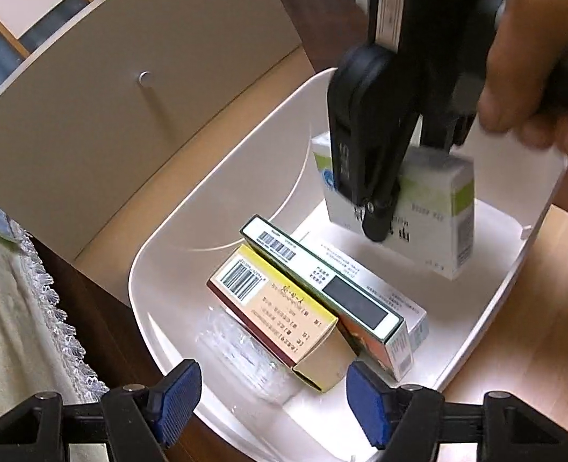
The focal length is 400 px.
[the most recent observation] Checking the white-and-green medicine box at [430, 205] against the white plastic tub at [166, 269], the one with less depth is the white-and-green medicine box.
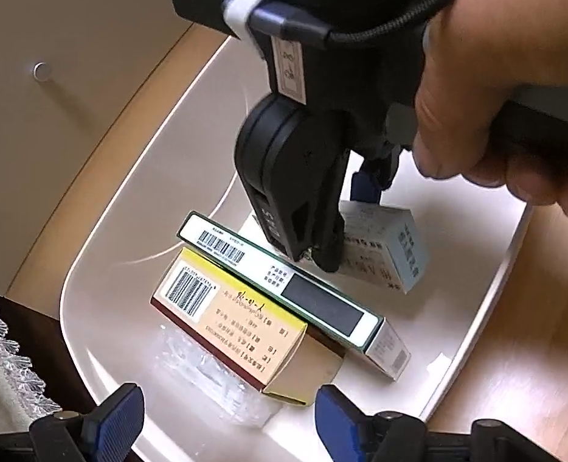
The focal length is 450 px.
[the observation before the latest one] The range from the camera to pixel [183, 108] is 43.7 cm.
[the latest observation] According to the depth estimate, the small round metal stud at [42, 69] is 34.8 cm from the camera.
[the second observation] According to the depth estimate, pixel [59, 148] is 38.8 cm from the camera.
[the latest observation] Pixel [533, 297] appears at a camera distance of 25.4 cm.
